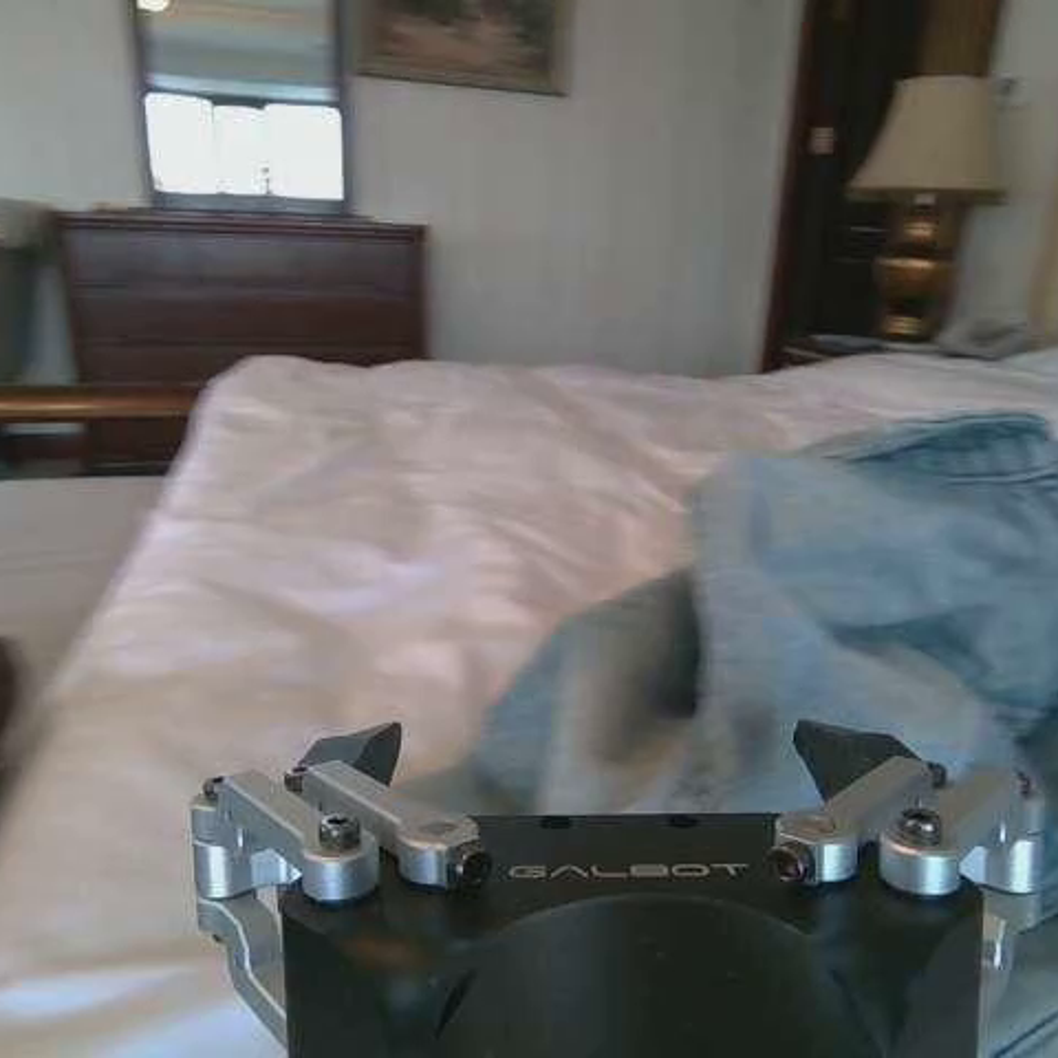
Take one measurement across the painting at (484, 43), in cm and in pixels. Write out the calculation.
Real size ≈ 74.8 cm
Opposite edges: (363, 39), (563, 47)
Apparent size = √((563 - 363)² + (47 - 39)²) = 200 px
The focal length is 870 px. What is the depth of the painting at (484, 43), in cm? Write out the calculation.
Distance from the camera = focal length · real size / apparent size = 870 · 74.8 / 200 = 325.4 cm
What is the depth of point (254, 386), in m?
1.280
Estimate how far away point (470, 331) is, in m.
3.550
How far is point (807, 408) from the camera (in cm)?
146.4
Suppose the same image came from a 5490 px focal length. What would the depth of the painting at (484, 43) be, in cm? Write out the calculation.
Distance from the camera = focal length · real size / apparent size = 5490 · 74.8 / 200 = 2053.3 cm
